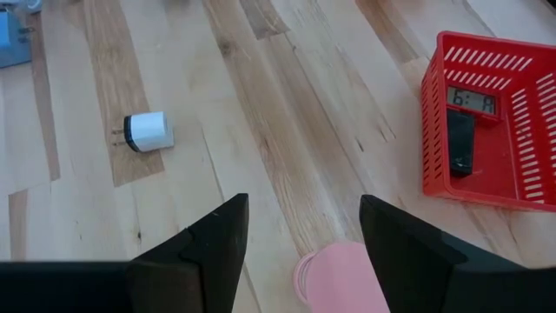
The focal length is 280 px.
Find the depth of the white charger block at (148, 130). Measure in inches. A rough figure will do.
10 in
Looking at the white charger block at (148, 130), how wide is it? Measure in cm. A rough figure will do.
4 cm
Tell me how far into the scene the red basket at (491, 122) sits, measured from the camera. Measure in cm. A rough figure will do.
27 cm
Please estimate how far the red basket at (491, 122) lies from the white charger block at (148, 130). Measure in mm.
322 mm
